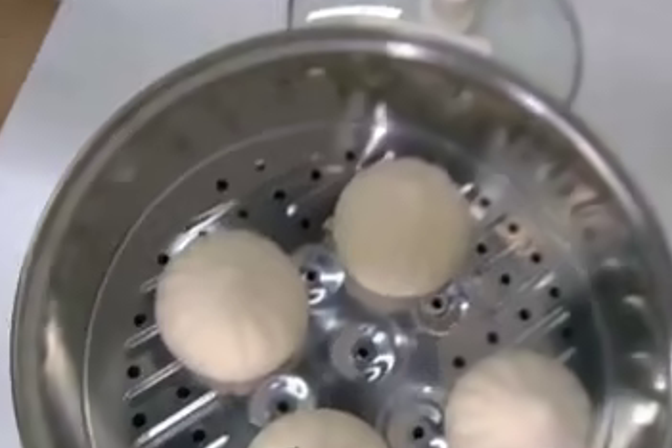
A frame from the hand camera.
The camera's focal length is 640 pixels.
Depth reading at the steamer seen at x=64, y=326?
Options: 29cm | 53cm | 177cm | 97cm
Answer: 29cm
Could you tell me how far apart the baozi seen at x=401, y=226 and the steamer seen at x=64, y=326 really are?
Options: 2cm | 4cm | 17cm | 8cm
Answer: 17cm
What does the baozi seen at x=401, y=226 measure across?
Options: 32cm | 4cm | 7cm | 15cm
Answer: 7cm
